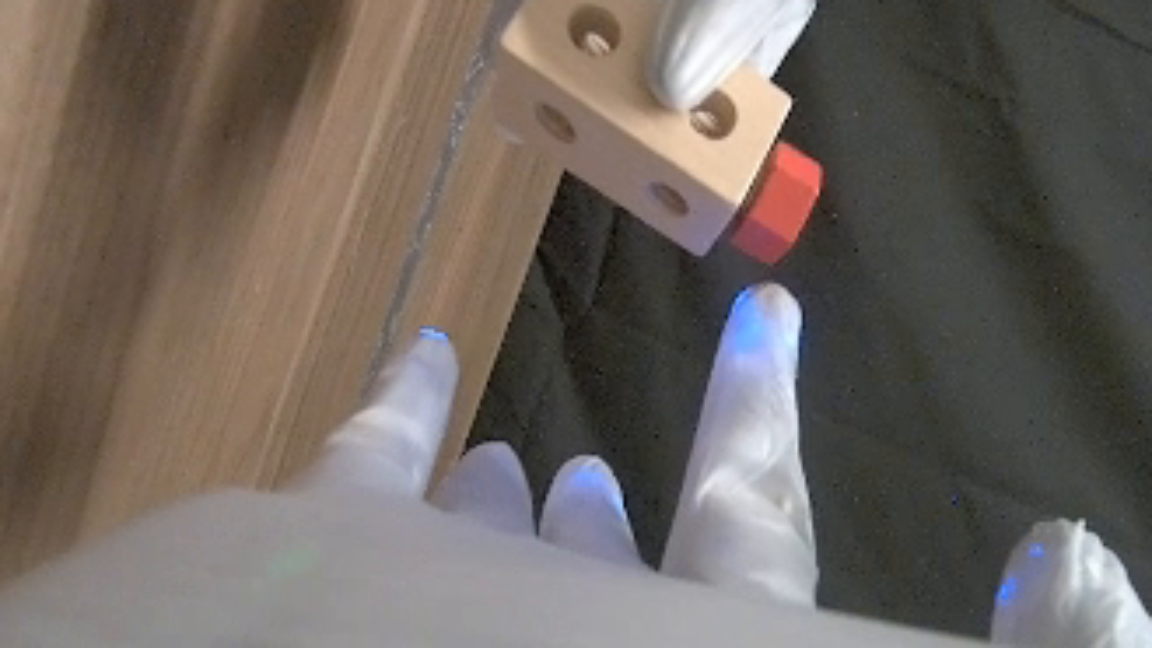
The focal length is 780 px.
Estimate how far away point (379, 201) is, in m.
0.36
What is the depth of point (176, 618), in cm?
6.7
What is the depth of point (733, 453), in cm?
12.5
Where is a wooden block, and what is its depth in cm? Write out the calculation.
Location: (663, 155)
Edges: (515, 21), (754, 180)
Apparent span = √((754 − 515)² + (180 − 21)²) = 287 px
Real span ≈ 6.2 cm
Depth = focal length × real span / apparent span = 780 × 6.2 / 287 = 16.9 cm
